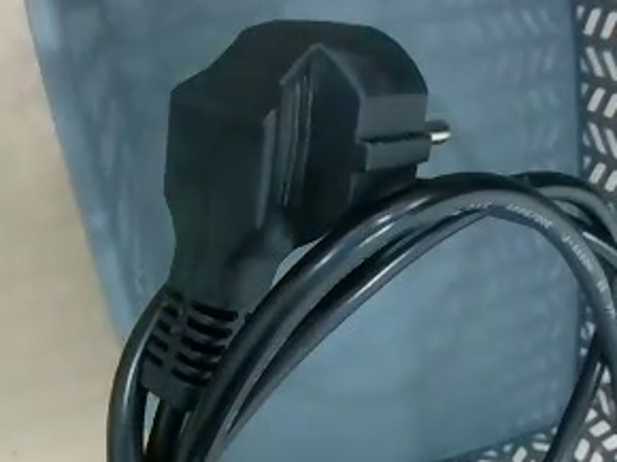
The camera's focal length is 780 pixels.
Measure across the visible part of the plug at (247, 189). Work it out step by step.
Actual size ≈ 2.9 cm
Opposite edges: (169, 112), (302, 244)
Size in pixels = √((302 - 169)² + (244 - 112)²) = 187 px
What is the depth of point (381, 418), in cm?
38.3
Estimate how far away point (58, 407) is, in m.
0.34
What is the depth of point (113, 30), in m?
0.27
